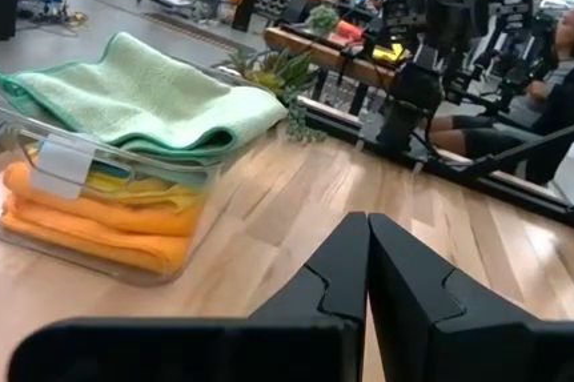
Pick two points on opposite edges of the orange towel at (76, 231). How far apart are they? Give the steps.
Real size ≈ 13.2 cm
Edge pixels: (1, 215), (184, 256)
Size in the image = √((184 - 1)² + (256 - 215)²) = 188 px
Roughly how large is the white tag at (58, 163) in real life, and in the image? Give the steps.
Real size ≈ 3.2 cm
Edge pixels: (38, 157), (86, 173)
Size in the image = √((86 - 38)² + (173 - 157)²) = 51 px
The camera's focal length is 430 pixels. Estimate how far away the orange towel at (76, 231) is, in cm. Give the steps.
Distance from the camera = focal length · real size / size in the image = 430 · 13.2 / 188 = 30.2 cm
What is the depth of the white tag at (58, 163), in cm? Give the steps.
Distance from the camera = focal length · real size / size in the image = 430 · 3.2 / 51 = 27.0 cm
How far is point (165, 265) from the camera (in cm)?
32.2
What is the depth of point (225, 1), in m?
5.081
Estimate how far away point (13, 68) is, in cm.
277.4
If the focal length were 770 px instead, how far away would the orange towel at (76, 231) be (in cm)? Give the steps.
Distance from the camera = focal length · real size / size in the image = 770 · 13.2 / 188 = 54.1 cm
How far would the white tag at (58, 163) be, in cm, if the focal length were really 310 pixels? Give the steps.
Distance from the camera = focal length · real size / size in the image = 310 · 3.2 / 51 = 19.5 cm
